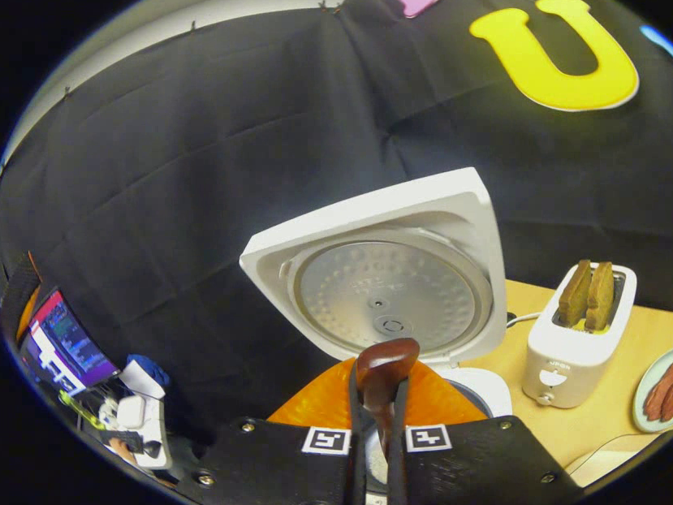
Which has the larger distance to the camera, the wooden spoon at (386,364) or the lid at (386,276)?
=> lid
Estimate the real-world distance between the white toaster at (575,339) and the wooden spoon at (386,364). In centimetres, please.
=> 28.3
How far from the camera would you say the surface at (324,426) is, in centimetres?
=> 7.5
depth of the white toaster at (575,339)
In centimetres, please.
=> 19.3
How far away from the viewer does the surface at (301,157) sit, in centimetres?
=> 87.9
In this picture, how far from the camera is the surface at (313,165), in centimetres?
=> 88.3
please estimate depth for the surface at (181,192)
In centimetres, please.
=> 78.0
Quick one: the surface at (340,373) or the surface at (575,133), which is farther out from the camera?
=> surface at (575,133)
